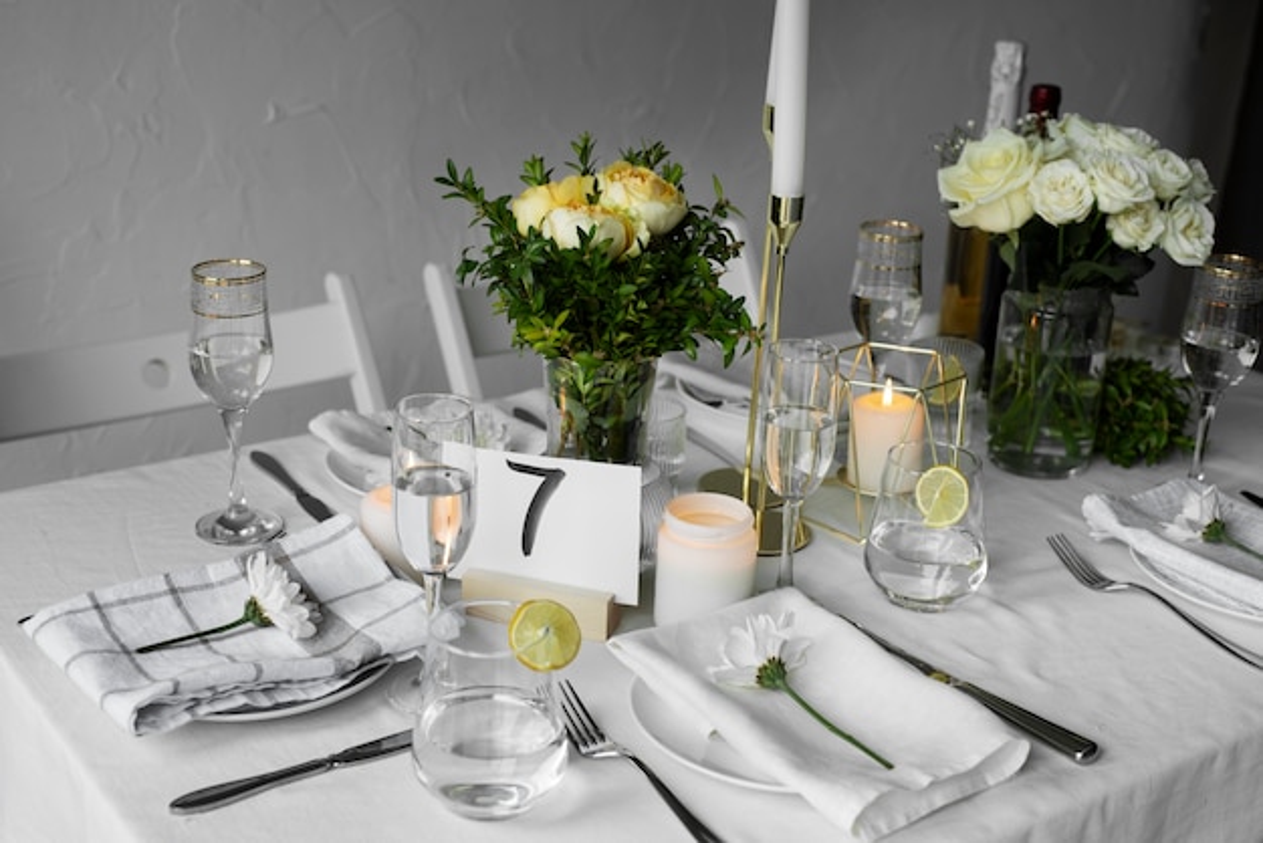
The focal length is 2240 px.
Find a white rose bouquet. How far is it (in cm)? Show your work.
Pixel: (1068, 265)
Edges: (1027, 474), (1096, 124)
Size in pixels = √((1096 − 1027)² + (474 − 124)²) = 357 px
Actual size ≈ 29.5 cm
Depth = focal length × actual size / size in pixels = 2240 × 29.5 / 357 = 185.1 cm
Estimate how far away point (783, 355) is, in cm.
168.3
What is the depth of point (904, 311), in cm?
197.0
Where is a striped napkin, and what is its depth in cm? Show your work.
Pixel: (241, 650)
Edges: (55, 662), (422, 597)
Size in pixels = √((422 − 55)² + (662 − 597)²) = 373 px
Actual size ≈ 25.1 cm
Depth = focal length × actual size / size in pixels = 2240 × 25.1 / 373 = 150.7 cm
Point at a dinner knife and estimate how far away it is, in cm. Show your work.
Pixel: (999, 706)
Edges: (848, 620), (1096, 757)
Size in pixels = √((1096 − 848)² + (757 − 620)²) = 283 px
Actual size ≈ 18.4 cm
Depth = focal length × actual size / size in pixels = 2240 × 18.4 / 283 = 145.6 cm
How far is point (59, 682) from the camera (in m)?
1.49
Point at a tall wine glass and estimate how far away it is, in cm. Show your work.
Pixel: (430, 499)
Edges: (414, 708), (438, 394)
Size in pixels = √((438 − 414)² + (708 − 394)²) = 315 px
Actual size ≈ 20.7 cm
Depth = focal length × actual size / size in pixels = 2240 × 20.7 / 315 = 147.2 cm
